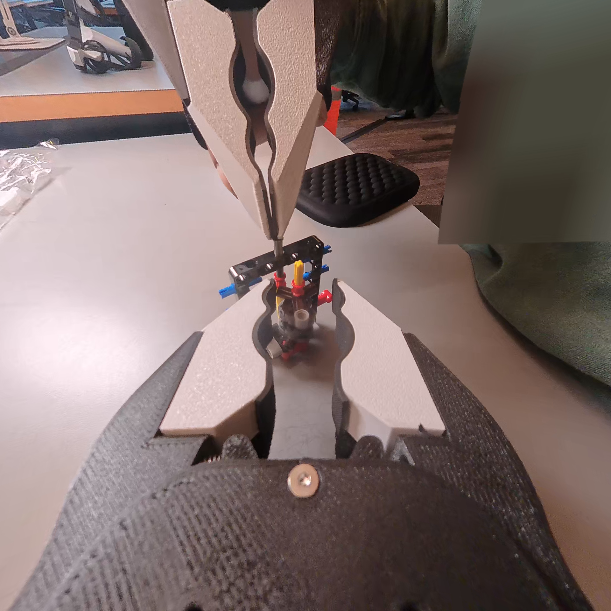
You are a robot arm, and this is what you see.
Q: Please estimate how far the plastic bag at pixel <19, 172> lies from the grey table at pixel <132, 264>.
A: The distance is about 25.6 centimetres.
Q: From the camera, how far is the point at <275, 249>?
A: It's roughly 13.3 centimetres from the lens.
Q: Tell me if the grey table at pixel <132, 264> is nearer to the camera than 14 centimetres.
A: no
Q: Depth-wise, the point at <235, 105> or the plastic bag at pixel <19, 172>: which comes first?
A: The point at <235, 105>.
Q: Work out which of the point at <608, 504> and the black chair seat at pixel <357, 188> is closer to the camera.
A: The point at <608, 504> is closer to the camera.
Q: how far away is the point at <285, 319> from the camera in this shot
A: 15.3 centimetres or so.
